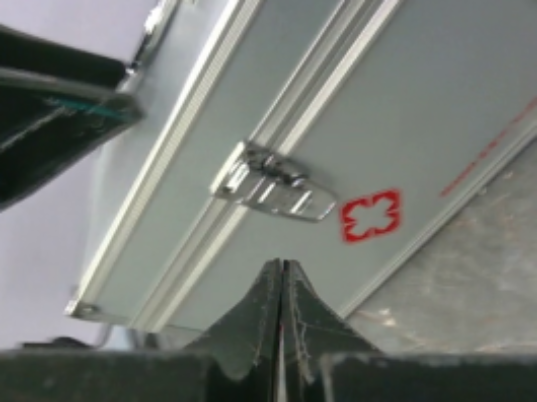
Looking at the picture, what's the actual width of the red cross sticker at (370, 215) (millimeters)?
32 mm.
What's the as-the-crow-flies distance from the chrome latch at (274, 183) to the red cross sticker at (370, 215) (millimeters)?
63 mm.
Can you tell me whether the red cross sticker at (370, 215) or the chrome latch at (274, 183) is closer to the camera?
The chrome latch.
